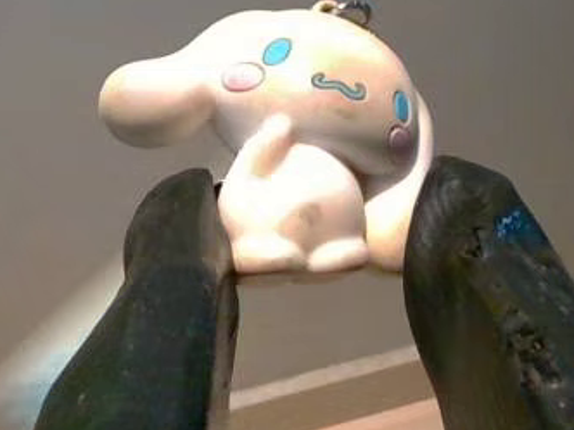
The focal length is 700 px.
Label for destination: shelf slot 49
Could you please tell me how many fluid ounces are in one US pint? 16 US fluid ounces
For my depth test, please say which of the spot at x=265, y=49 and the spot at x=510, y=309 is the farther object. The spot at x=265, y=49
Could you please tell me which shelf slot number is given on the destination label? Slot 49
Estimate how far the spot at x=177, y=370 lies from the white puppy keychain @ x=277, y=139 in the physical scene. 40 millimeters
Give me the depth of the white puppy keychain @ x=277, y=139. 93 millimeters
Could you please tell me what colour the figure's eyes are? Bright blue
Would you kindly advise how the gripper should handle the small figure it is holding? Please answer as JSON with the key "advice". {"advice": "Hold it gently but securely around the body, and avoid squeezing hard or pulling on the ears or the metal ring."}
Depth to the spot at x=522, y=232, please. 76 millimeters
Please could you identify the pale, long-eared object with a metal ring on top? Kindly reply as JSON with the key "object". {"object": "character figure keychain"}
